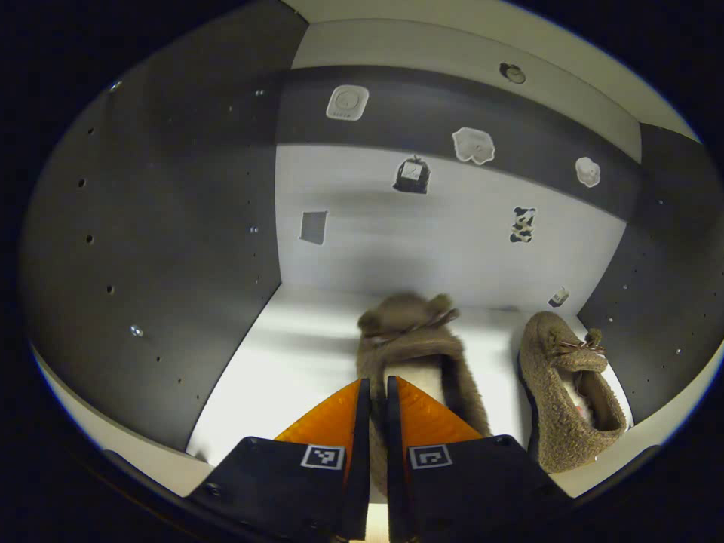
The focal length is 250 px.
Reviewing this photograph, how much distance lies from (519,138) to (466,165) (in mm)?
84

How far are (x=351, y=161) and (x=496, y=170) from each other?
0.539 ft

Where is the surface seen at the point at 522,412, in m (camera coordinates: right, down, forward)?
(0.172, 0.175, 0.177)

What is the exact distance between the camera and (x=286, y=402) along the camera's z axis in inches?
7.61

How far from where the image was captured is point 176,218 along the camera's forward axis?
124mm

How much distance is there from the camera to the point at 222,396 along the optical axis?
179 millimetres

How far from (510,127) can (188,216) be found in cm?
32.4

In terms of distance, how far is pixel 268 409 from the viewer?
18.1 centimetres

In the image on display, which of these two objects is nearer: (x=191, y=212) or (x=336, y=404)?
(x=336, y=404)

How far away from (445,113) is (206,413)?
1.368 feet

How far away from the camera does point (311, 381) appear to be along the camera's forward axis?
0.711 ft

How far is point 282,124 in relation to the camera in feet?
0.679

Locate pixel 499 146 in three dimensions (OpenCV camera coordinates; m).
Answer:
(0.151, -0.160, 0.203)

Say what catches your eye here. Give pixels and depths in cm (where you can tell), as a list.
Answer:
- white shelf (271, 363): 22.8 cm
- shoe cabinet (144, 249)

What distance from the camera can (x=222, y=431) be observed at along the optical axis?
14.6cm

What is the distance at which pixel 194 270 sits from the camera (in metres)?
0.156

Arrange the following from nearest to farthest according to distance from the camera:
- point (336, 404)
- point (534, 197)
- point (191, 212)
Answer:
point (336, 404), point (191, 212), point (534, 197)

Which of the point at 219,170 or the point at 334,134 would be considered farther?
the point at 334,134
